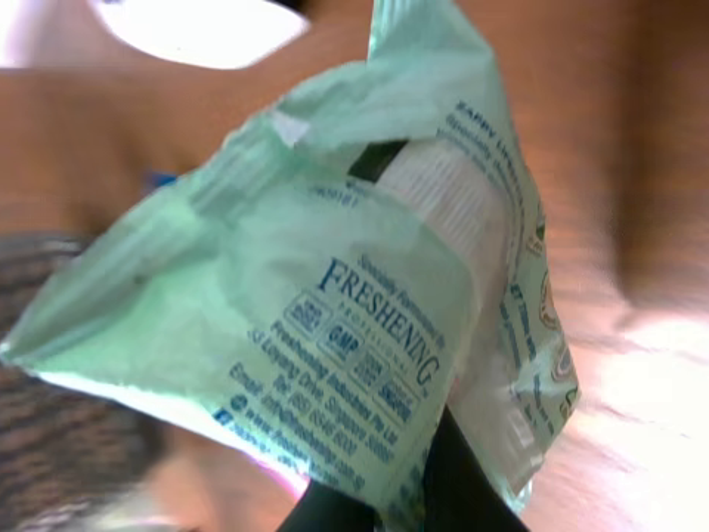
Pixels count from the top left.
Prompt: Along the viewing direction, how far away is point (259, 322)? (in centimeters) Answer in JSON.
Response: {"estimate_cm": 6.6}

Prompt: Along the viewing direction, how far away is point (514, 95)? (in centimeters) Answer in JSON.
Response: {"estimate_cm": 15.1}

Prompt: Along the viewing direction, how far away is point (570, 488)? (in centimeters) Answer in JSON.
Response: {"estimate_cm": 17.8}

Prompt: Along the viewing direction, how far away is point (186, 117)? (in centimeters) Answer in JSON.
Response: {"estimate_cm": 32.0}

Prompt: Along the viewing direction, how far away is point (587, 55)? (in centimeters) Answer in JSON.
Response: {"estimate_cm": 13.2}

